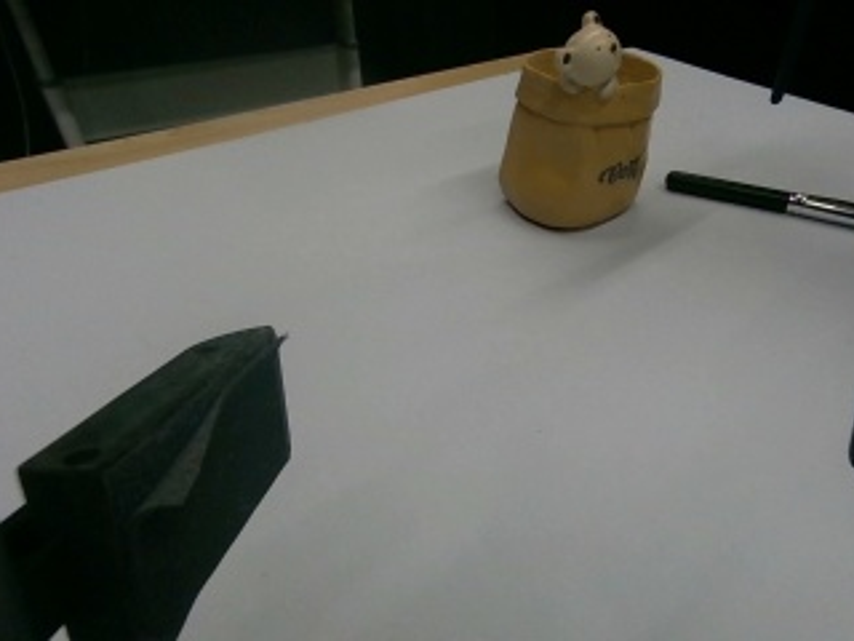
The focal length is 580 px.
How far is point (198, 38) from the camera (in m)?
1.475
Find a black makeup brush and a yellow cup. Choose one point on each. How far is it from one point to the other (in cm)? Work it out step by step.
Black makeup brush: at (801, 204), depth ≈ 34.5 cm
Yellow cup: at (580, 140), depth ≈ 28.8 cm
Difference across the image ≈ 14.1 cm
Depth difference = 34.5 - 28.8 = 5.7 cm
Total distance = √(difference across the image² + depth difference²) = √(14.1² + 5.7²) = 15.2 cm
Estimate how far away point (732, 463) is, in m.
0.203
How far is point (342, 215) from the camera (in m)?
0.320
